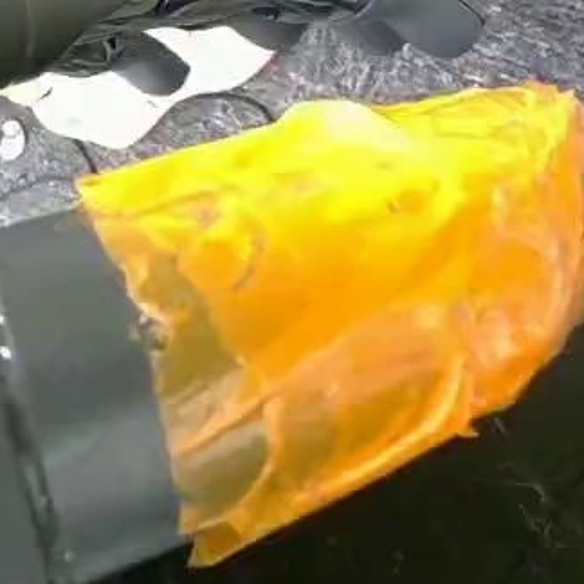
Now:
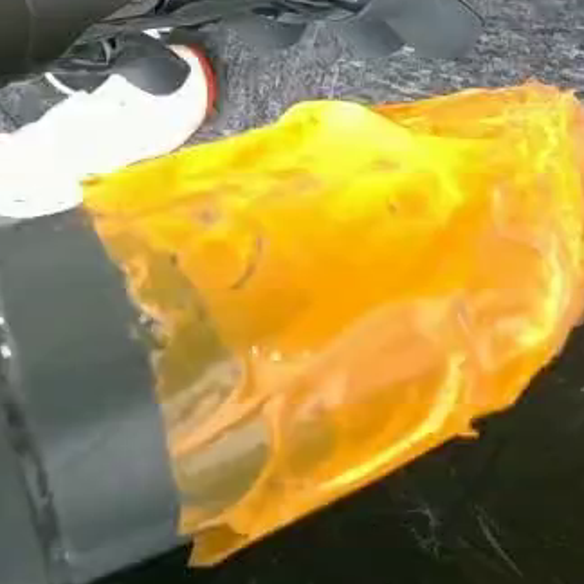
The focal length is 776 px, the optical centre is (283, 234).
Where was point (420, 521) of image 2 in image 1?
[529, 496]
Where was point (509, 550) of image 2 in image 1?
out of view
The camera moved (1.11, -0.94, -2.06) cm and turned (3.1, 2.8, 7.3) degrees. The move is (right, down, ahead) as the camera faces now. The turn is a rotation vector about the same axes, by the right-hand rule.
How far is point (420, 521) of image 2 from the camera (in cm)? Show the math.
Same point in image 1: (529, 496)
Lens distortion: small
With the camera's turn undone = (529, 496) rotated by (-3.1, -2.8, -7.3) degrees = (526, 508)
Parallax in x = 526 - 420 = 106 px
Pixels from centre = 526 - 283 = 243 px
Depth = (focal length · move right - pixels from centre · move ahead) / parallax = (776 · 1.11 - 243 · (-2.06)) / 106 = (861.36 - (-500.58)) / 106 = 1361.94 / 106 = 12.8 cm
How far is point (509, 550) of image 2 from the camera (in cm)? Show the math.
Same point in image 1: out of view, so can't triangulate
Depth ≈ 12.5 cm
